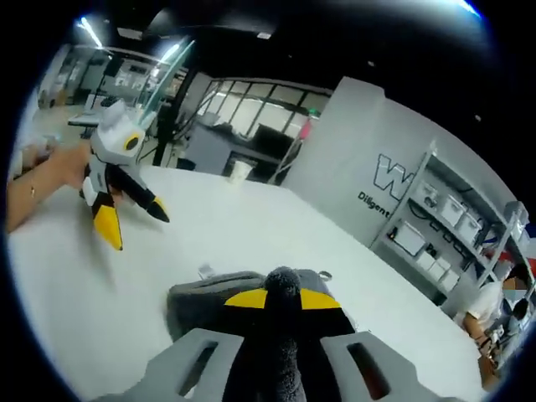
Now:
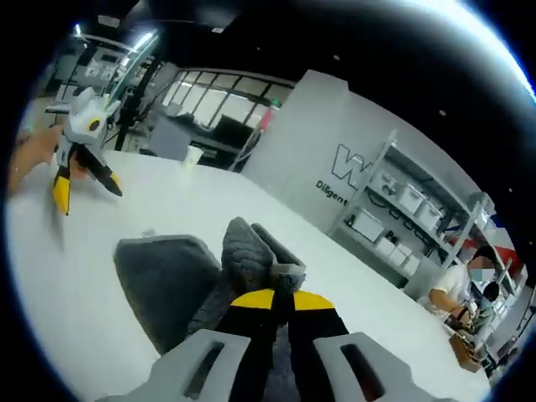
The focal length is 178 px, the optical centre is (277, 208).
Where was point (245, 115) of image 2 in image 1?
[283, 125]
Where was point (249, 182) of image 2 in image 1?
[294, 196]
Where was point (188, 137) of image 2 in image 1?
[227, 148]
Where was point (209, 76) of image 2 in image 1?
[243, 85]
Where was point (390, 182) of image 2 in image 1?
[432, 193]
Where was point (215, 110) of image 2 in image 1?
[252, 120]
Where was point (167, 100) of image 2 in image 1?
[202, 109]
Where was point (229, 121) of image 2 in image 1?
[267, 130]
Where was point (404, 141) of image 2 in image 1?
[443, 150]
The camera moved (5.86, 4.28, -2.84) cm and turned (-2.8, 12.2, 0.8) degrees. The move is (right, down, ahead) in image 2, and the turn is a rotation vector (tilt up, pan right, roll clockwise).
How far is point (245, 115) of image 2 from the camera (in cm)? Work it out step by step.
Match in image 1: (283, 125)
Lens distortion: too large to triangulate
Depth: about 348.6 cm
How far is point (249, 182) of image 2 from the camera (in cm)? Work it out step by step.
Match in image 1: (294, 196)
Lens distortion: small
Without the rotation = (294, 196) rotated by (2.8, -12.2, -0.8) degrees = (256, 187)
Shift in x = 256 - 249 = 7 px, too small to triangulate
Depth: about 102.2 cm
